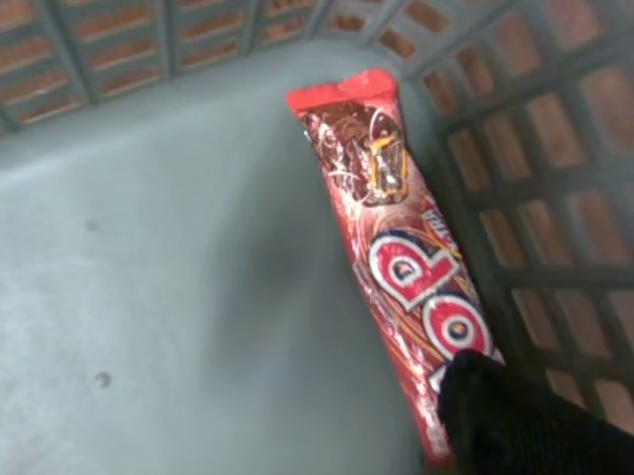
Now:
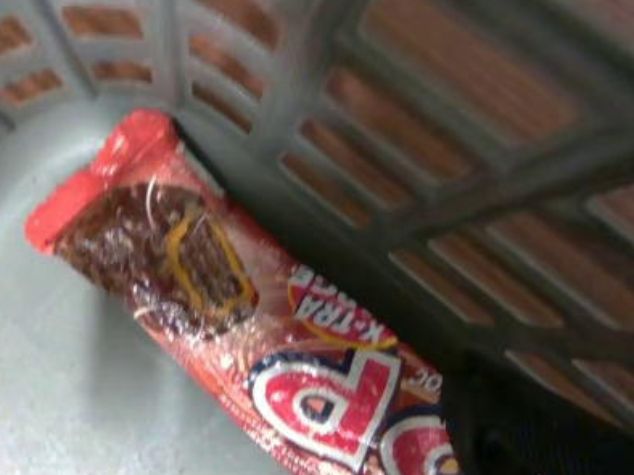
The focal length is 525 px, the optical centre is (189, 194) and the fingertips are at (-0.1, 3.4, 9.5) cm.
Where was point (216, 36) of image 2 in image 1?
[485, 54]
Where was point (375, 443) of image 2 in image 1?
[424, 301]
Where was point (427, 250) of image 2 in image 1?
[515, 210]
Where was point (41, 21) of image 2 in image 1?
out of view
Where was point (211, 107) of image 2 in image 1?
[433, 88]
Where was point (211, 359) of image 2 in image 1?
[359, 217]
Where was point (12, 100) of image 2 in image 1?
[329, 24]
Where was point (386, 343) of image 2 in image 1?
[456, 254]
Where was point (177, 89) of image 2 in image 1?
[419, 69]
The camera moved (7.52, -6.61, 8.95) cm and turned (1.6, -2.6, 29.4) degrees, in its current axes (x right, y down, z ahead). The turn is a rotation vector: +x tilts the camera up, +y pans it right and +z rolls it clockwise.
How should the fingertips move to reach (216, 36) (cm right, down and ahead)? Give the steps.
Match in image 1: (485, 54)
Lens distortion: small
Without the rotation = (485, 54) rotated by (-1.6, 2.6, -29.4) degrees = (407, -68)
Parallax in x = 407 - 216 = 191 px
Pixels from centre = 407 - 189 = 218 px
Depth = (focal length · move right - pixels from centre · move ahead) / parallax = (525 · 7.52 - 218 · 8.95) / 191 = (3948 - 1951.1) / 191 = 1996.9 / 191 = 10.5 cm
Right of the camera = (x - centre x) · depth / focal length = (216 - 189) · 10.5 / 525 = 0.5 cm
Down from the camera = (y - centre y) · depth / focal length = (36 - 194) · 10.5 / 525 = -3.2 cm
From the fingertips = (right, down, depth) - fingertips = (0.5, -3.2, 10.5) - (-0.1, 3.4, 9.5) = (0.6, -6.6, 1.0) cm
If I closed now, would that point be between the fingertips? no
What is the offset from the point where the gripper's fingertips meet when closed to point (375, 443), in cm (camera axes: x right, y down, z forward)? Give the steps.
Match in image 1: (424, 301)
Lens distortion: small
Without the rotation = (424, 301) rotated by (-1.6, 2.6, -29.4) degrees = (480, 179)
Parallax in y = 179 - 443 = -264 px
Pixels from centre = 179 - 194 = -15 px
Depth = (focal length · move down - pixels from centre · move ahead) / parallax = (525 · (-6.61) - (-15) · 8.95) / (-264) = (-3470.25 - (-134.25)) / (-264) = -3336 / (-264) = 12.6 cm
Right of the camera = (x - centre x) · depth / focal length = (375 - 189) · 12.6 / 525 = 4.5 cm
Down from the camera = (y - centre y) · depth / focal length = (443 - 194) · 12.6 / 525 = 6.0 cm
From the fingertips = (right, down, depth) - fingertips = (4.5, 6.0, 12.6) - (-0.1, 3.4, 9.5) = (4.6, 2.6, 3.1) cm
If I closed now, would that point be between the fingertips? no
